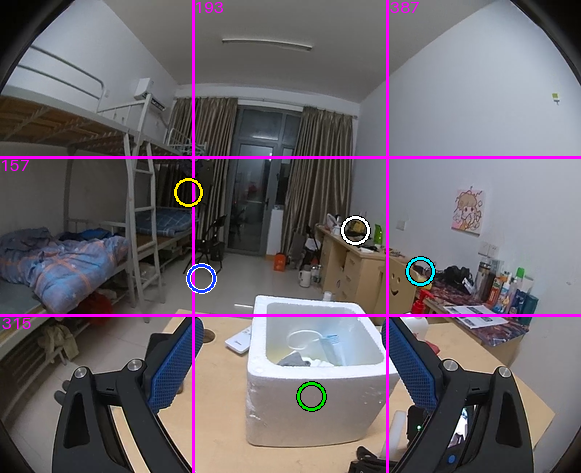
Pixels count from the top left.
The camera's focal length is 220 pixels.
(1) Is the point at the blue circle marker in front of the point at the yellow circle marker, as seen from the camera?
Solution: Yes
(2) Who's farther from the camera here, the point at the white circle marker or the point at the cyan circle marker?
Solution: point at the white circle marker
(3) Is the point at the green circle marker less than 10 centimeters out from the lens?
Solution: No
